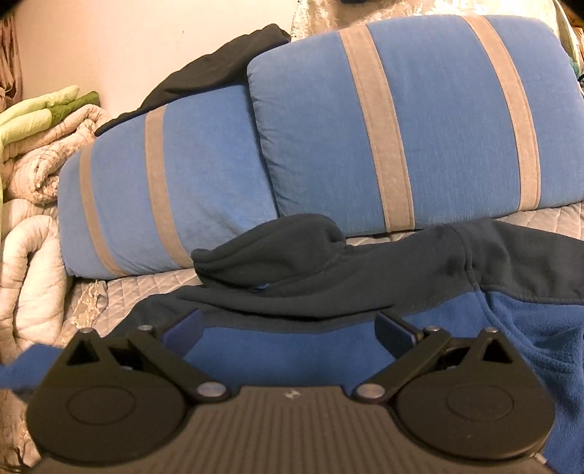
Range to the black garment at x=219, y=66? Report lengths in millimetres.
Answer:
404 mm
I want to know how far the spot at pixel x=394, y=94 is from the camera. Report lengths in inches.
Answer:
11.8 in
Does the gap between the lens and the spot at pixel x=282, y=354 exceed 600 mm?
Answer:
No
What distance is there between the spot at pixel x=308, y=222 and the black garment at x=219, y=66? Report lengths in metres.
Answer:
0.352 m
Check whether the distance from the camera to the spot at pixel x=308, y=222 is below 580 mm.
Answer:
Yes
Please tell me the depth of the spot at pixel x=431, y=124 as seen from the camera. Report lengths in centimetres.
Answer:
29.4 cm
